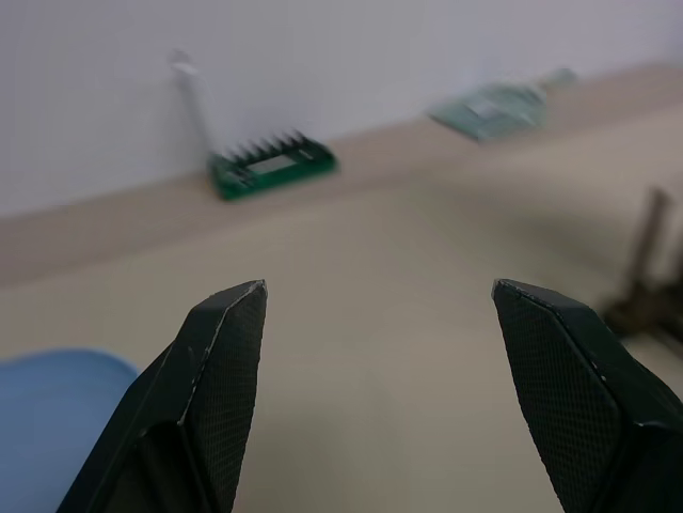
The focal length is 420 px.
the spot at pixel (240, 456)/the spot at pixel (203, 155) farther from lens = spot at pixel (203, 155)
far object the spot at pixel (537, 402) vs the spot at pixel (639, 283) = spot at pixel (639, 283)
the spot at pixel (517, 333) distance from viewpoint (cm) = 9
